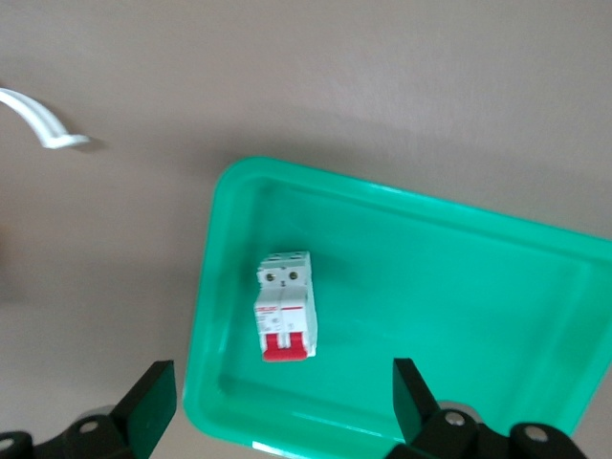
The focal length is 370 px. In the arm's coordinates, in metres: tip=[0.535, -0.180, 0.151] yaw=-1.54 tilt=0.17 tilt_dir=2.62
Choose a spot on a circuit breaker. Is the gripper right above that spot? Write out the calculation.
Circuit breaker: at (285, 306)
Where the gripper would land: (306, 270)
Gap right in the picture ≈ -0.014 m
Gap up in the picture ≈ -0.018 m
Picture right, in the arm's axes = (cos(yaw), sin(yaw)) = (cos(-1.54), sin(-1.54)) = (0.031, -1.000)
Picture up, in the arm's axes = (-sin(yaw), cos(yaw)) = (1.000, 0.031)
Move = gap right × picture right + gap up × picture up = -0.014 × (0.031, -1.000) + (-0.018) × (1.000, 0.031) = (-0.018, 0.013) m
New position = tip + move = (0.535, -0.180) + (-0.018, 0.013) = (0.517, -0.167) m
Length of the move = √((-0.018)² + 0.013²) = 0.022 m
Lined up (within 0.02 m)? 0.022 ≥ 0.02, so no
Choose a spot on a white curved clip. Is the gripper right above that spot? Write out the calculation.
White curved clip: at (38, 123)
Where the gripper would land: (306, 270)
Gap right in the picture ≈ -0.210 m
Gap up in the picture ≈ 0.109 m
Picture right, in the arm's axes = (cos(yaw), sin(yaw)) = (cos(-1.54), sin(-1.54)) = (0.031, -1.000)
Picture up, in the arm's axes = (-sin(yaw), cos(yaw)) = (1.000, 0.031)
Move = gap right × picture right + gap up × picture up = -0.210 × (0.031, -1.000) + 0.109 × (1.000, 0.031) = (0.102, 0.213) m
New position = tip + move = (0.535, -0.180) + (0.102, 0.213) = (0.637, 0.033) m
Length of the move = √(0.102² + 0.213²) = 0.236 m
Lined up (within 0.02 m)? 0.236 ≥ 0.02, so no
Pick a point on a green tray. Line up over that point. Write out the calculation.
Green tray: at (402, 201)
Where the gripper would land: (306, 270)
Gap right in the picture ≈ 0.070 m
Gap up in the picture ≈ 0.050 m
Picture right, in the arm's axes = (cos(yaw), sin(yaw)) = (cos(-1.54), sin(-1.54)) = (0.031, -1.000)
Picture up, in the arm's axes = (-sin(yaw), cos(yaw)) = (1.000, 0.031)
Move = gap right × picture right + gap up × picture up = 0.070 × (0.031, -1.000) + 0.050 × (1.000, 0.031) = (0.052, -0.068) m
New position = tip + move = (0.535, -0.180) + (0.052, -0.068) = (0.587, -0.248) m
Length of the move = √(0.052² + (-0.068)²) = 0.086 m
Lined up already (within 0.02 m)? 0.086 ≥ 0.02, so no
